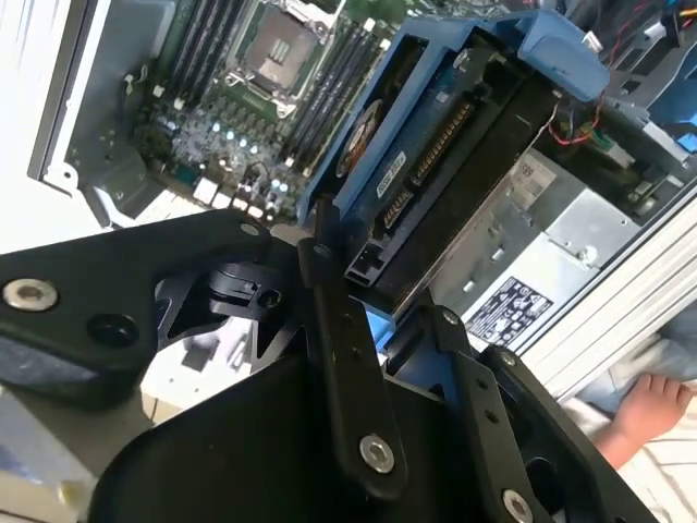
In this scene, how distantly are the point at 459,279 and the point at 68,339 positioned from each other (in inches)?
14.44

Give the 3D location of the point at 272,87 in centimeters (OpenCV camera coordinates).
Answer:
(-7.2, -16.5, 40.9)

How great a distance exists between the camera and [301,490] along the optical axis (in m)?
0.062

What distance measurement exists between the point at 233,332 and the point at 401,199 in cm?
50.5

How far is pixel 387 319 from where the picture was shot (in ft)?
0.407

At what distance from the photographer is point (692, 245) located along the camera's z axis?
52.5cm

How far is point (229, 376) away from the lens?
0.629 metres

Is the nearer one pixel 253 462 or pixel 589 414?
pixel 253 462

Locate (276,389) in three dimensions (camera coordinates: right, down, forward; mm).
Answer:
(-13, 23, 76)

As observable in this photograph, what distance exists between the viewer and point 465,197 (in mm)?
113

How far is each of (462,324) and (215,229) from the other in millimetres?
72

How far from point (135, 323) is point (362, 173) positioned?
0.295 feet

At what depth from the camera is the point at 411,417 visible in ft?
0.275

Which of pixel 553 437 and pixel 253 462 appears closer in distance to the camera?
pixel 253 462

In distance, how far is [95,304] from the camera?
68 mm

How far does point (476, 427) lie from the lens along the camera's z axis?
0.260 feet

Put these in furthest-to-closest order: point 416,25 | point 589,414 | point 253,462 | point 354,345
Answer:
point 589,414, point 416,25, point 354,345, point 253,462

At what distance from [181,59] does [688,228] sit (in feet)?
1.954

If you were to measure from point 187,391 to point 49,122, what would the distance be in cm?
46.4

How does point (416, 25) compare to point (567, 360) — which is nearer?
point (416, 25)

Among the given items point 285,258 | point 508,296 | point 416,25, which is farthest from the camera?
point 508,296

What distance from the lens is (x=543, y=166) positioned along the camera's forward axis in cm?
36.9

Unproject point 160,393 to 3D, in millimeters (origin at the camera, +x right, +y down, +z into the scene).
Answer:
(-283, 201, 647)
